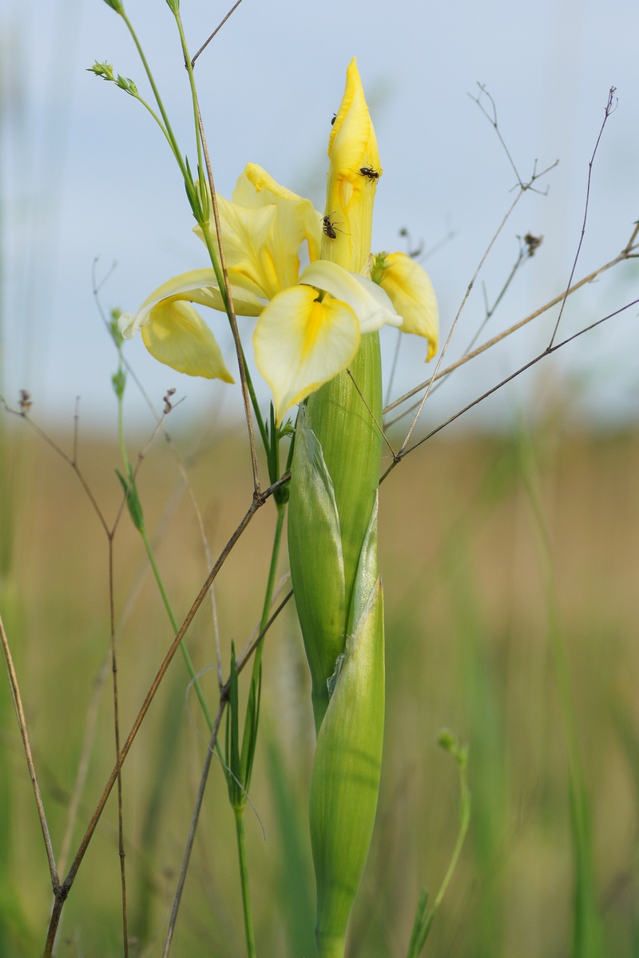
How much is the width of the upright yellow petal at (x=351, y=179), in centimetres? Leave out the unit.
1.0
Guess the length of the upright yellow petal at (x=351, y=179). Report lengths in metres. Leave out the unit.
0.046
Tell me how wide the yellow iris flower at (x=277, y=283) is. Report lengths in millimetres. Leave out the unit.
61
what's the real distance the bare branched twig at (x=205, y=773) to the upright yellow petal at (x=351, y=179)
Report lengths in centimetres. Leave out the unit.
13.2
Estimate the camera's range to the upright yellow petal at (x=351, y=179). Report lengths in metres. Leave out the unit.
0.280
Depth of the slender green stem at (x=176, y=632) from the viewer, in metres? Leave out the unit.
0.303
